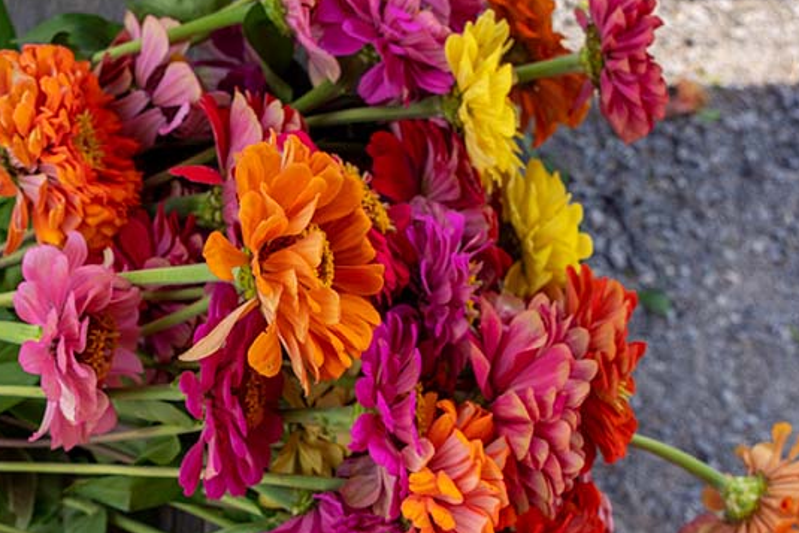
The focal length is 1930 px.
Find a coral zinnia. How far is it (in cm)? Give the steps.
Position in the image: (299, 262)
Endpoints: (287, 139), (308, 387)
Size in the image = √((308 − 287)² + (387 − 139)²) = 249 px
Actual size ≈ 7.5 cm
Depth = focal length × actual size / size in the image = 1930 × 7.5 / 249 = 58.1 cm
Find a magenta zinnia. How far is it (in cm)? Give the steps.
Position in the image: (76, 338)
Endpoints: (69, 233), (84, 441)
Size in the image = √((84 − 69)² + (441 − 233)²) = 209 px
Actual size ≈ 6.6 cm
Depth = focal length × actual size / size in the image = 1930 × 6.6 / 209 = 60.9 cm
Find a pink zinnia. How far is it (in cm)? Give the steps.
Position in the image: (533, 393)
Endpoints: (520, 300), (553, 514)
Size in the image = √((553 − 520)² + (514 − 300)²) = 217 px
Actual size ≈ 7.3 cm
Depth = focal length × actual size / size in the image = 1930 × 7.3 / 217 = 64.9 cm
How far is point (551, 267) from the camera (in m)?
0.70
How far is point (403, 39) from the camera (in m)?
0.69
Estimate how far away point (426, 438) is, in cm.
62.8
